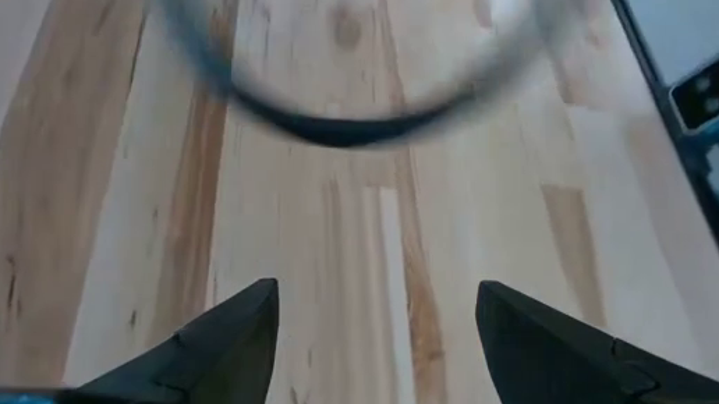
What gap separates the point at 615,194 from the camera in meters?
0.293

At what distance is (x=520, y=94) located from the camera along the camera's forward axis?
12.11 inches

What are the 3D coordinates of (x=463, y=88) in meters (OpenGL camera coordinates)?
(0.065, 0.071, -0.290)

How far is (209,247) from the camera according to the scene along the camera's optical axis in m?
0.188

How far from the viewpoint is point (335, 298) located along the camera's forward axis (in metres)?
0.196

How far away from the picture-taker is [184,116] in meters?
0.213

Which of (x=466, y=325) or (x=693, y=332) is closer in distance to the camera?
(x=466, y=325)

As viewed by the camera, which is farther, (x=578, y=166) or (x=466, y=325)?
(x=578, y=166)

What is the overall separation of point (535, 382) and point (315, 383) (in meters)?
0.116

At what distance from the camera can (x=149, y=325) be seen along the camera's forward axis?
0.166 m

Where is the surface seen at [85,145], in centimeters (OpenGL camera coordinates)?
(-11.7, 2.4, -19.0)

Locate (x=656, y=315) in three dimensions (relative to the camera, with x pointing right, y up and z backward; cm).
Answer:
(16.9, -6.5, -25.6)

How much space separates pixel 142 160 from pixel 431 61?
7.27 inches

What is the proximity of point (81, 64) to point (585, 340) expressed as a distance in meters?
0.230

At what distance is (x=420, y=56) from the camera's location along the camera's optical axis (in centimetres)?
29.1

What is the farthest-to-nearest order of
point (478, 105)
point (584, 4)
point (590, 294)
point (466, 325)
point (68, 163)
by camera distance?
point (584, 4) > point (478, 105) > point (590, 294) > point (466, 325) > point (68, 163)

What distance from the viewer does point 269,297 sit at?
3.62 inches

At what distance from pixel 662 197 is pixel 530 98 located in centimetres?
11.2

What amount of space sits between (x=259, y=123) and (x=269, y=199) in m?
0.043

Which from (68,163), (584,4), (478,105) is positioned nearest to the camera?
(68,163)

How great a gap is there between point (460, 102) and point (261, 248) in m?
0.160

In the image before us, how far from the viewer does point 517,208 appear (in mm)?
258

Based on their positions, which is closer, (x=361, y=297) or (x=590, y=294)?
(x=361, y=297)
